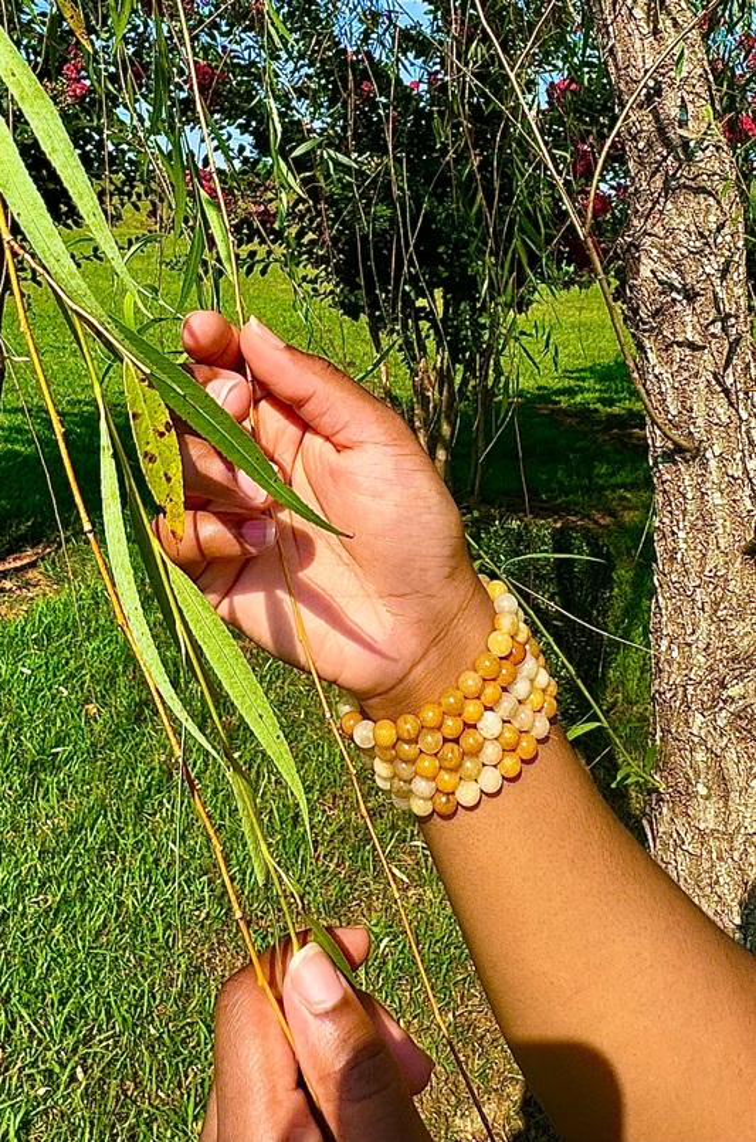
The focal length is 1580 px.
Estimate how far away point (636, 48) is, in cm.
76.9
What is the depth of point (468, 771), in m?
0.565
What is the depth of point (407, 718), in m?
0.569
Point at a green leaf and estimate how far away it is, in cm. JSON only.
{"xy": [131, 585], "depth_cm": 41.0}
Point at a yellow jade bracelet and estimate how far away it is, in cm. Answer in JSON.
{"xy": [463, 722], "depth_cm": 56.8}
